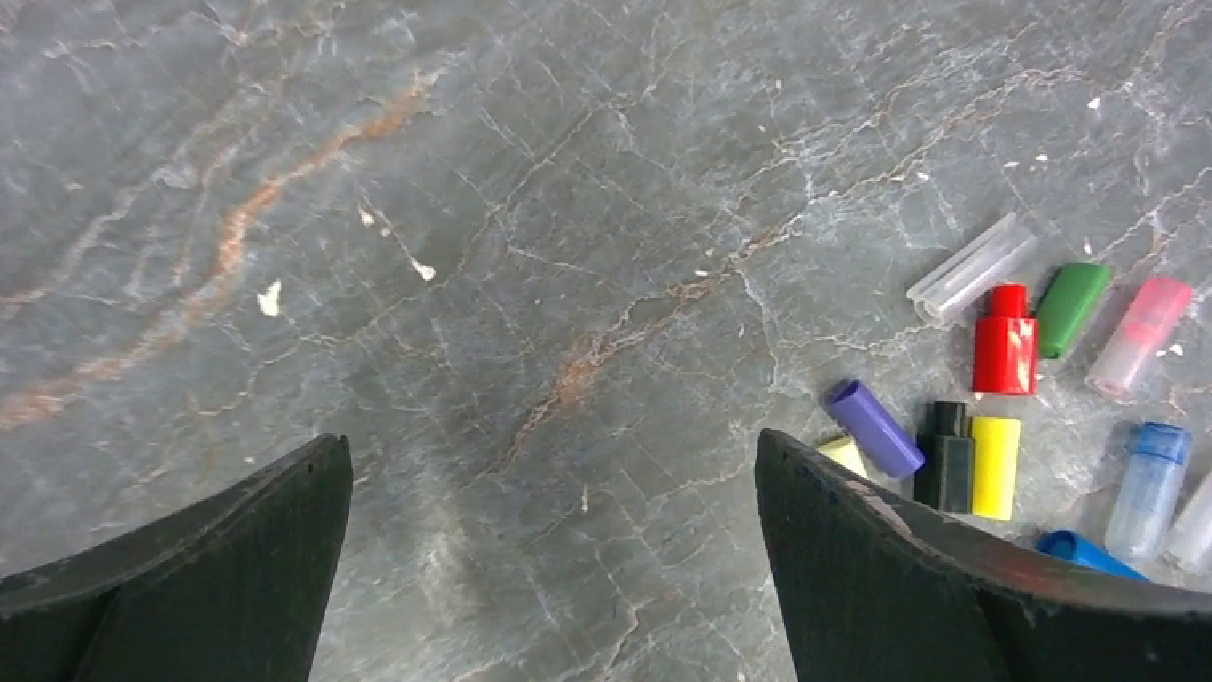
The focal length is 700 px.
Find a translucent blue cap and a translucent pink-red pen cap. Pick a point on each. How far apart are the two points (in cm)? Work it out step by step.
Translucent blue cap: pixel (1161, 440), depth ≈ 20.9 cm
Translucent pink-red pen cap: pixel (1151, 316), depth ≈ 21.1 cm
Gap across the image ≈ 3.8 cm
Depth gap = 21.1 - 20.9 = 0.2 cm
Straight-line distance = √(gap across the image² + depth gap²) = √(3.8² + 0.2²) = 3.8 cm
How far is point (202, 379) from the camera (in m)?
0.21
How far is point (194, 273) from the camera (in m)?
0.21
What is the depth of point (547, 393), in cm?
21.2
